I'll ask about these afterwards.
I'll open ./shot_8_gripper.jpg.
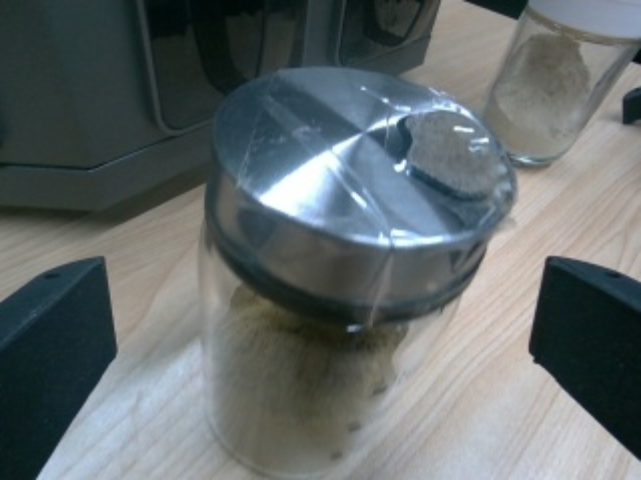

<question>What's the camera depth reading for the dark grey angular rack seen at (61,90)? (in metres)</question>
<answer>Approx. 0.119 metres.</answer>
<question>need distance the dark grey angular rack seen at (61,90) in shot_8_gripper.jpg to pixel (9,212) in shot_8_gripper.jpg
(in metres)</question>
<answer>Approx. 0.068 metres.</answer>
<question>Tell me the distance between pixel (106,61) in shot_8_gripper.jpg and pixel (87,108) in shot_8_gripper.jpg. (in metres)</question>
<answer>Approx. 0.016 metres.</answer>
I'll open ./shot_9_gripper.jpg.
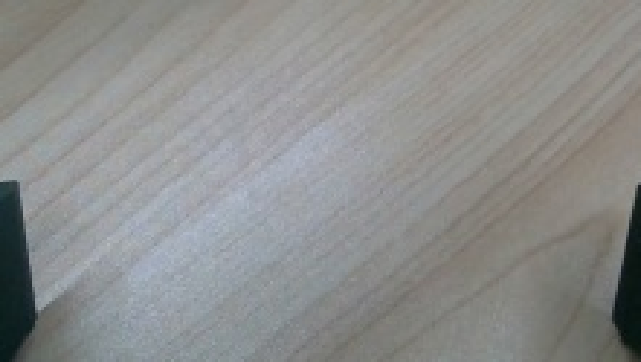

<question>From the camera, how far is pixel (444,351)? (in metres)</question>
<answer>Approx. 0.089 metres.</answer>
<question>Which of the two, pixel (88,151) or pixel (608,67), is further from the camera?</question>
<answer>Pixel (608,67).</answer>
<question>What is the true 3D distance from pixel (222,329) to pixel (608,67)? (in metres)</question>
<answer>Approx. 0.091 metres.</answer>
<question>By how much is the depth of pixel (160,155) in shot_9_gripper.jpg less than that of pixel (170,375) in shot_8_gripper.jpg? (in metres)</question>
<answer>0.021 metres.</answer>
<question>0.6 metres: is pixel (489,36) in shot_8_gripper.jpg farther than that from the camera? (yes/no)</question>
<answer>No.</answer>
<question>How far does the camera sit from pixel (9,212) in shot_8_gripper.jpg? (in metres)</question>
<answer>Approx. 0.158 metres.</answer>
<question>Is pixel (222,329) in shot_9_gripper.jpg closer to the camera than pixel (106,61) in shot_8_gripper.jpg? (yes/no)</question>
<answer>Yes.</answer>
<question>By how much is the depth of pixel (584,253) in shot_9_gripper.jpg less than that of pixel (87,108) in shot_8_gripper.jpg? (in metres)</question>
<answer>0.025 metres.</answer>
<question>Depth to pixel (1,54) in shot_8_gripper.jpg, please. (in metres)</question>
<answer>Approx. 0.111 metres.</answer>
